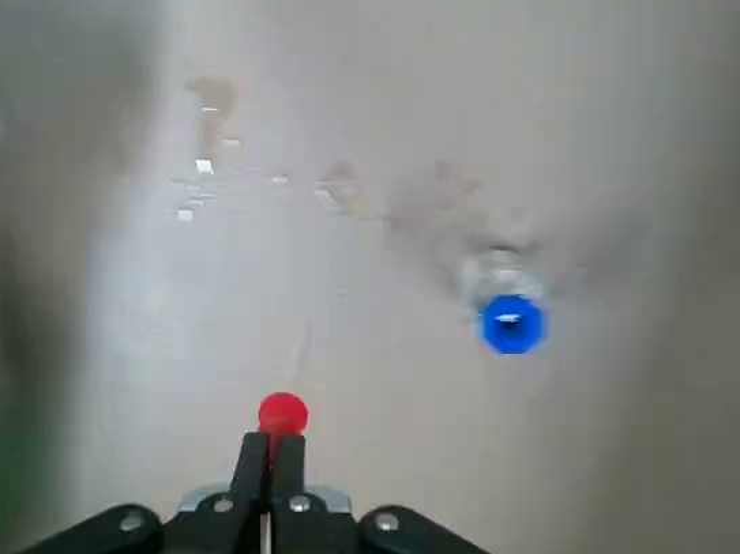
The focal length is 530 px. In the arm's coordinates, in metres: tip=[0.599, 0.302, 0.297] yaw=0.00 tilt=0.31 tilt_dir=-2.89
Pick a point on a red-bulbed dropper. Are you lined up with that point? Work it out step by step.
Red-bulbed dropper: at (284, 413)
Spot straight below the gripper: (403, 275)
Gap right in the image: about -0.004 m
Gap up in the image: about 0.006 m (measured parallel to the ground, though from here the point appears below the landing spot)
Image right, in the arm's axes = (cos(yaw), sin(yaw)) = (cos(0.00), sin(0.00)) = (1.000, 0.000)
Image up, in the arm's axes = (-sin(yaw), cos(yaw)) = (0.000, 1.000)
Move = gap right * image right + gap up * image up = -0.004 * (1.000, 0.000) + 0.006 * (0.000, 1.000) = (-0.004, 0.006) m
New position = tip + move = (0.599, 0.302) + (-0.004, 0.006) = (0.595, 0.308) m
Length of the move = sqrt((-0.004)^2 + 0.006^2) = 0.007 m
Lined up (within 0.02 m)? 0.007 < 0.02, so yes
